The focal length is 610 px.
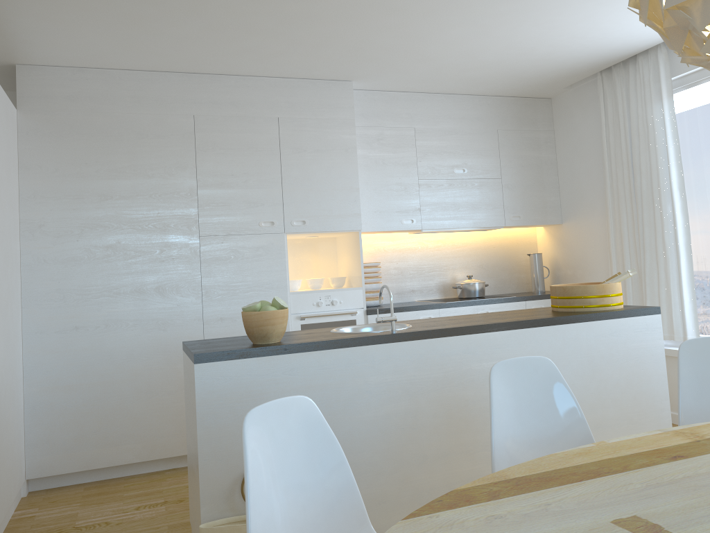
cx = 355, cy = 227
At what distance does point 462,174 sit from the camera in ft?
17.1

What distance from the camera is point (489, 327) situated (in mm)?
2887

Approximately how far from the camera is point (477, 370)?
112 inches

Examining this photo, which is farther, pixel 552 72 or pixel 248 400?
pixel 552 72

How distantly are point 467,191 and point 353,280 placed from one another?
4.18 feet

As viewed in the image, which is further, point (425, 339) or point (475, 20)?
point (475, 20)

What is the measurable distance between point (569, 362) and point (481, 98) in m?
2.94

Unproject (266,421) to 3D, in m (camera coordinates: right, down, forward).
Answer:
(-0.23, 0.51, 1.61)

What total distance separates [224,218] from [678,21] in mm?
3404

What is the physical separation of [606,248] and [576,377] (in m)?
2.28

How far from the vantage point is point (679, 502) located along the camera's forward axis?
1233mm

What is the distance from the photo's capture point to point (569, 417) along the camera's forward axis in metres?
2.10

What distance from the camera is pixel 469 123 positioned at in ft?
17.3

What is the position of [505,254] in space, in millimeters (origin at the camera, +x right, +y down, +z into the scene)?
(1411, 249, 5742)

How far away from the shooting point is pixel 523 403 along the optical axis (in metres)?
2.09

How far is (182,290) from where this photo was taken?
4.16 m

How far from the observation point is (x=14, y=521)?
3.34 metres

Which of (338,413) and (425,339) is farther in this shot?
(425,339)

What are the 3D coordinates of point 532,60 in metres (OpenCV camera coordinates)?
(1.31, -1.23, 4.51)

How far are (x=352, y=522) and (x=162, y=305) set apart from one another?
2.76m

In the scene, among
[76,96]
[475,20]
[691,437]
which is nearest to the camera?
[691,437]

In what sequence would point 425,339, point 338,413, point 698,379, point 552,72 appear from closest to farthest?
point 698,379 < point 338,413 < point 425,339 < point 552,72

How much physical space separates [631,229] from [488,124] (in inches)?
58.1
